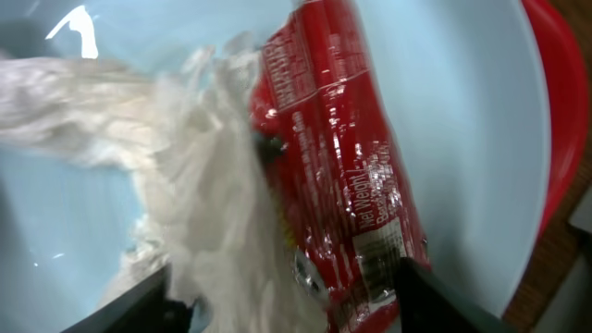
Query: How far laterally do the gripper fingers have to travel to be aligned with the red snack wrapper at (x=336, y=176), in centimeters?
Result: 1.1 cm right
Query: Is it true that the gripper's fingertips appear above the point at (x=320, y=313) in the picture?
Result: yes
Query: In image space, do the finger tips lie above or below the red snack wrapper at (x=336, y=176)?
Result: below
